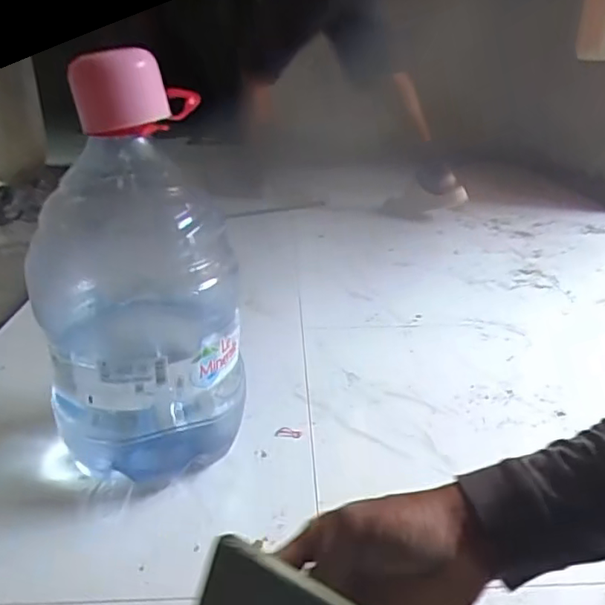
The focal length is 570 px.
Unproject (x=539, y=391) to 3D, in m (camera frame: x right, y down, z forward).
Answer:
(0.375, 0.141, 0.896)

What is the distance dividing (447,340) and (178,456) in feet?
1.813

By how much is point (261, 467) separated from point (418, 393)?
0.293 metres

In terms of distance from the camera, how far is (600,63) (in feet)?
5.740

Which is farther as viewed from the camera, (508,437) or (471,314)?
(471,314)

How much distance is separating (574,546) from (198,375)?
1.364 ft

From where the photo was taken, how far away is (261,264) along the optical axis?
1467mm

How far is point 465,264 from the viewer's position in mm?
1408

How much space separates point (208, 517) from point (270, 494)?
0.082m

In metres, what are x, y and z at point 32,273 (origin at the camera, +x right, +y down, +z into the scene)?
(-0.299, -0.032, 0.627)

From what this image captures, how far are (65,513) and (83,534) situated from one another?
0.159 ft

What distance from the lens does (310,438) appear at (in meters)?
0.800

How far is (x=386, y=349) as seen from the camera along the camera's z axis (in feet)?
3.359

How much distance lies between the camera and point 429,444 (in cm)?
77.5

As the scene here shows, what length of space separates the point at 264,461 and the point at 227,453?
0.163 ft

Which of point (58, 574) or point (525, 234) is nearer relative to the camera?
point (58, 574)

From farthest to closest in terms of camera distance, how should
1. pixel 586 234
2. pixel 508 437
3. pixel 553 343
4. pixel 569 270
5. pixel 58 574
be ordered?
pixel 586 234 > pixel 569 270 > pixel 553 343 > pixel 508 437 > pixel 58 574

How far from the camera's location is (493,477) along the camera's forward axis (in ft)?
1.226

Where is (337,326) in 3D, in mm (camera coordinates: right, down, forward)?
(69, 47, 1111)

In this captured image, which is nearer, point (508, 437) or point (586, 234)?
point (508, 437)

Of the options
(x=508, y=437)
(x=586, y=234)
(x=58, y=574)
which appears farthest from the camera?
(x=586, y=234)

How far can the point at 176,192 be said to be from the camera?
0.617 m

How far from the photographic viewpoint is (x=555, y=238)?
1.579m
